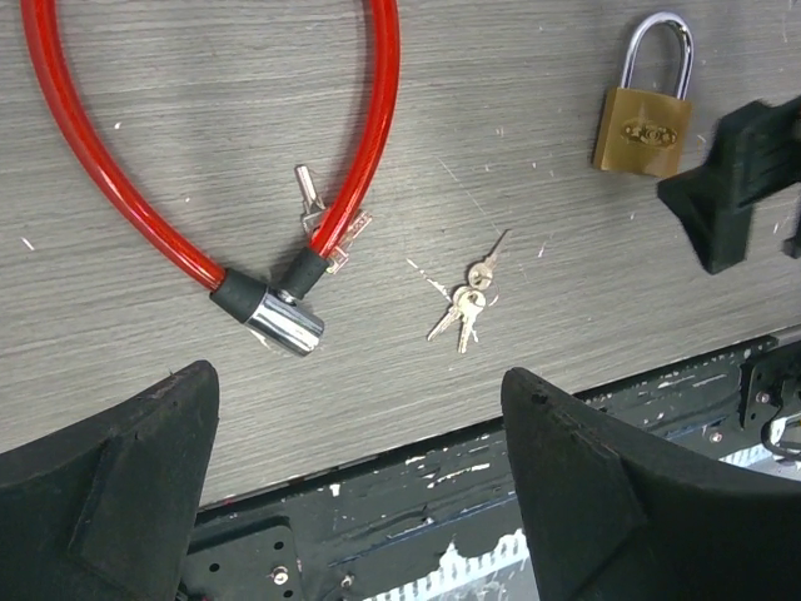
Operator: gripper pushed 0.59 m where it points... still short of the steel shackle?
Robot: no
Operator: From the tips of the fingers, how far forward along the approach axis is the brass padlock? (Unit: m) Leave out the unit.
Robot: 0.224
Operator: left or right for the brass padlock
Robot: right
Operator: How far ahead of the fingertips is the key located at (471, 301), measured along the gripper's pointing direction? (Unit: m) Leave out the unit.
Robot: 0.143
